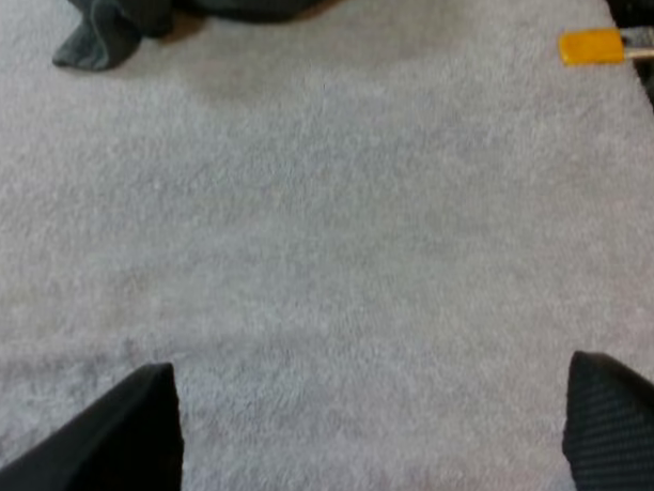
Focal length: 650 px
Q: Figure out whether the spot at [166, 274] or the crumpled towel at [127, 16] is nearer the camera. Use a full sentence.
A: Comparing the crumpled towel at [127, 16] with the spot at [166, 274], the nearer to the camera is the spot at [166, 274].
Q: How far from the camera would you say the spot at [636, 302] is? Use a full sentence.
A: Relative to the camera, the spot at [636, 302] sits at a depth of 287mm.
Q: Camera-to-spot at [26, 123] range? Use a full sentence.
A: In this image, the depth of the spot at [26, 123] is roughly 427mm.
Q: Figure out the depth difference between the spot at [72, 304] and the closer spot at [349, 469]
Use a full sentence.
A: Seen from the camera, the spot at [72, 304] lies further off than the spot at [349, 469] by about 73mm.
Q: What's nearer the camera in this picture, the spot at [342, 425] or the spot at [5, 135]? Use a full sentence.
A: Of the spot at [342, 425] and the spot at [5, 135], the lower depth value goes to the spot at [342, 425].
